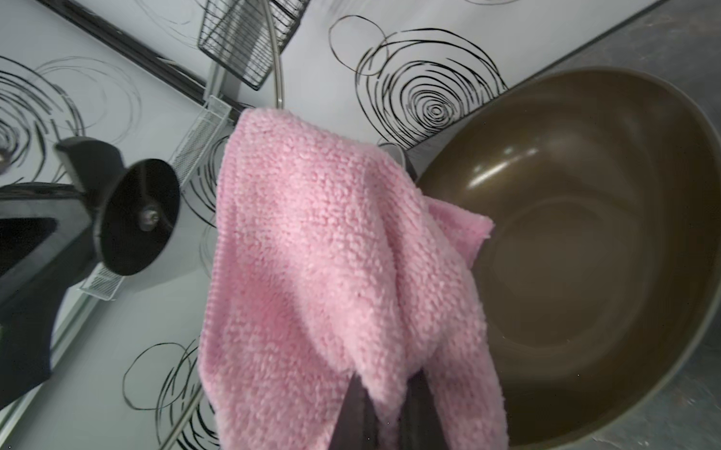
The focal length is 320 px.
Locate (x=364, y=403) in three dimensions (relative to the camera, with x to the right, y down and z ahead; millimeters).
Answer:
(1, 39, 79)

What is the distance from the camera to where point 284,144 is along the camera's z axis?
108 mm

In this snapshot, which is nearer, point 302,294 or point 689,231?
point 302,294

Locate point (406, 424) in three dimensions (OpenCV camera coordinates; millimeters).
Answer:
(11, 41, 75)

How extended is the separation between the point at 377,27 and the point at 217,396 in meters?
0.572

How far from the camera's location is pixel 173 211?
209mm

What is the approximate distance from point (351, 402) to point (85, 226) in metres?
0.169

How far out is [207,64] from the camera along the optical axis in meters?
0.768

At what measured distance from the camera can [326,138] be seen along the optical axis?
0.102 metres

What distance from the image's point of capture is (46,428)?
649mm

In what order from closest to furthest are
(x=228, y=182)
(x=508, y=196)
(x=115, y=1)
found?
(x=228, y=182) → (x=508, y=196) → (x=115, y=1)

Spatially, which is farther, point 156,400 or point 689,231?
point 156,400

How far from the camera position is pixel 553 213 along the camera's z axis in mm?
309

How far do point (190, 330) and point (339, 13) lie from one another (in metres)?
0.692

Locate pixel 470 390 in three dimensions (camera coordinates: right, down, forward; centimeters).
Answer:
(2.9, 3.9, 8.4)

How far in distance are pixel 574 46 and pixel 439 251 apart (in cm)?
50.3

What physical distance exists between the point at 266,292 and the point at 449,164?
1.104 ft

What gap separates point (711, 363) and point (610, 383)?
0.242ft

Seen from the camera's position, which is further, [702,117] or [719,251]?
[702,117]

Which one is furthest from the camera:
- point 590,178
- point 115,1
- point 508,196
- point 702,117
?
point 115,1

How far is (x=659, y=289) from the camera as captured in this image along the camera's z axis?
0.193m

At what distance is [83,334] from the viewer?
68.9cm

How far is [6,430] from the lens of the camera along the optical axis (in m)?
0.616
